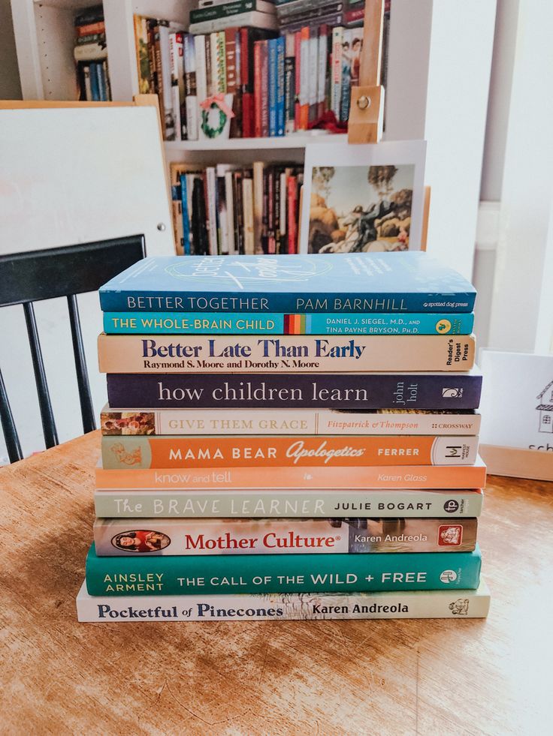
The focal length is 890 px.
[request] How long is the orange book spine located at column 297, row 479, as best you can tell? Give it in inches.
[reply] 8.2 inches
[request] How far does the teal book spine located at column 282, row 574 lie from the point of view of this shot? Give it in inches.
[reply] 19.0 inches
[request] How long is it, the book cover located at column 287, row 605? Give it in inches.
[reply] 8.8 inches
